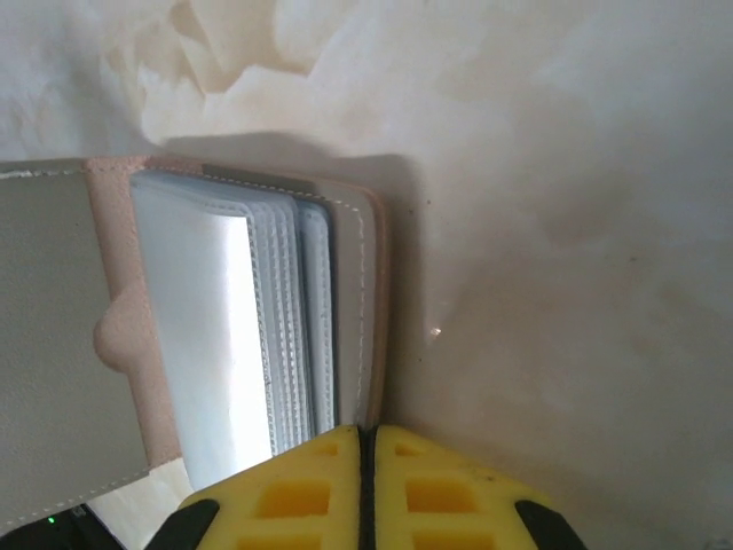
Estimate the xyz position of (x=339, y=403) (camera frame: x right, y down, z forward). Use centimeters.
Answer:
(-0.6, 2.6, 9.3)

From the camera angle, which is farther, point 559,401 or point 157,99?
point 157,99

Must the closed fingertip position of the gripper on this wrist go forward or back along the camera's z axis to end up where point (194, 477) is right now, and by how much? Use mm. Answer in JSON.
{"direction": "forward", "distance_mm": 48}

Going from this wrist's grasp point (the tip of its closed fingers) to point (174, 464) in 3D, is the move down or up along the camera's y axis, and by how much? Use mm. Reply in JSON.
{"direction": "down", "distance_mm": 43}

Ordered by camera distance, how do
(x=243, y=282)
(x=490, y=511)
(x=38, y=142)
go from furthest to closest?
(x=38, y=142) → (x=243, y=282) → (x=490, y=511)

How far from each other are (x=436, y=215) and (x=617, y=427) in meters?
0.043

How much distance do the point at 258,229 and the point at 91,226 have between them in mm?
69

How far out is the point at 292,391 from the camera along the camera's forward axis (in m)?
0.094

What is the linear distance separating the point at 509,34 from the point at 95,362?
0.136 metres

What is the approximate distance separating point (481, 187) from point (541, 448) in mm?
45

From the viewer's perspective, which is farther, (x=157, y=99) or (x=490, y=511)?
(x=157, y=99)

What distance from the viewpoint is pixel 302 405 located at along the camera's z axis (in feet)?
0.313

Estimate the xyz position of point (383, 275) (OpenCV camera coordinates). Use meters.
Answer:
(0.003, -0.001, 0.080)

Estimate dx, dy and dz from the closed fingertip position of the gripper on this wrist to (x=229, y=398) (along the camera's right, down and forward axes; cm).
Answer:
(-3.2, -0.8, 1.0)

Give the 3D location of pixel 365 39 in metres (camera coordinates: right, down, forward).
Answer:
(0.000, -0.040, 0.074)

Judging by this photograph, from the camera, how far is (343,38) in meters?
0.077

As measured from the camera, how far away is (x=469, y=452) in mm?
87

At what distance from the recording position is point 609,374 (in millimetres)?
65

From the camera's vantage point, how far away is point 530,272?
2.70 inches

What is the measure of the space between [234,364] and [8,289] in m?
0.068

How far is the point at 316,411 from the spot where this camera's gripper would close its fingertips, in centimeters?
1.4

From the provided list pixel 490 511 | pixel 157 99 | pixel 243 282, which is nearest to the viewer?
pixel 490 511

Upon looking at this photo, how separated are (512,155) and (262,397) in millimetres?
68

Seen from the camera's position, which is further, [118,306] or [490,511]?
[118,306]

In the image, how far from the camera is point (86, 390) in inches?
5.23

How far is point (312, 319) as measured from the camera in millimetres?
89

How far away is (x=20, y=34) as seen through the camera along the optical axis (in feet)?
0.520
